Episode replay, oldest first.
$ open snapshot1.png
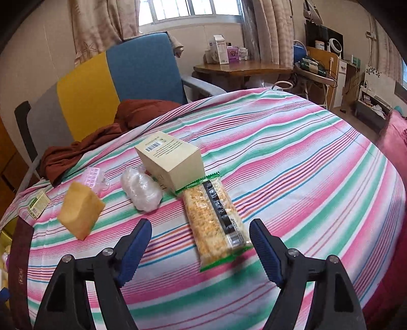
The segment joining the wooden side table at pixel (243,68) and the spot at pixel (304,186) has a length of 800mm.
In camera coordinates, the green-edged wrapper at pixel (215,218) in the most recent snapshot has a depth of 150mm.
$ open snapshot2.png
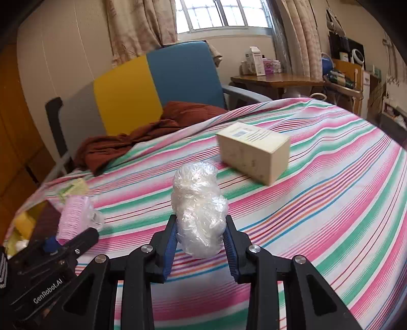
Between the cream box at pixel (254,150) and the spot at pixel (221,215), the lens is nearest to the spot at pixel (221,215).
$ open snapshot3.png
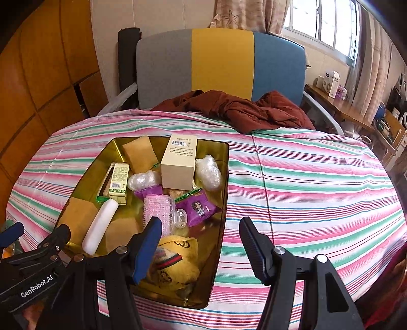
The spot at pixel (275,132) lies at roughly 395mm from the camera.
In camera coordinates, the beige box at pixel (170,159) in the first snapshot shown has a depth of 181mm.
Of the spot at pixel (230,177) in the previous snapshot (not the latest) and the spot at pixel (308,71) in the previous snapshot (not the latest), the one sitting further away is the spot at pixel (308,71) in the previous snapshot (not the latest).
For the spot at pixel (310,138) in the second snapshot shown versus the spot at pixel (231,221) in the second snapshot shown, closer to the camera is the spot at pixel (231,221) in the second snapshot shown.
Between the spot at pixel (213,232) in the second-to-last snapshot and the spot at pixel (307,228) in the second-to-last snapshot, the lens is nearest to the spot at pixel (213,232) in the second-to-last snapshot.
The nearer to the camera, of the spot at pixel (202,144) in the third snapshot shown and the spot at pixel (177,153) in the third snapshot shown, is the spot at pixel (177,153) in the third snapshot shown.
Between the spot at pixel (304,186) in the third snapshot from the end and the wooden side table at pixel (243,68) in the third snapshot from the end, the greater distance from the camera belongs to the wooden side table at pixel (243,68) in the third snapshot from the end.
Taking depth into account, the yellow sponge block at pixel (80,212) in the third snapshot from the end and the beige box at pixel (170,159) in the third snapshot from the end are 139mm apart.
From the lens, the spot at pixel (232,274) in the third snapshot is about 183mm away.
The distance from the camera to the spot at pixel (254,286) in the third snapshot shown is 170mm.
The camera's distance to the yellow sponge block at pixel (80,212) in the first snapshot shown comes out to 154mm.
